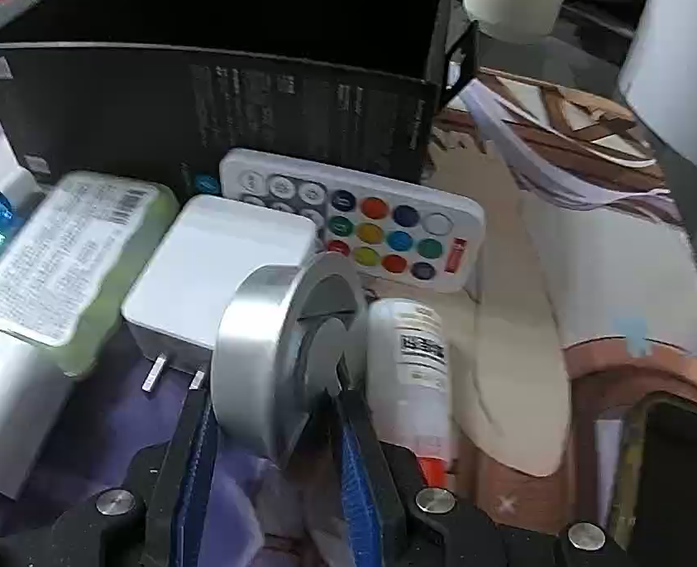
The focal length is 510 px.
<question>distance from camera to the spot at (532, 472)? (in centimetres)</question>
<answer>13.8 centimetres</answer>
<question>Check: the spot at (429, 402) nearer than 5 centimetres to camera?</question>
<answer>nope</answer>
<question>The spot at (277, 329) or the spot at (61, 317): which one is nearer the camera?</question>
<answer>the spot at (277, 329)</answer>
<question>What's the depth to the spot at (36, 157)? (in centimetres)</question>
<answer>18.0 centimetres</answer>
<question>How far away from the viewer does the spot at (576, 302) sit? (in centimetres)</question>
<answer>17.7 centimetres</answer>
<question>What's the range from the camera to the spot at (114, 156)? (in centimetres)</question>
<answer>17.0 centimetres</answer>
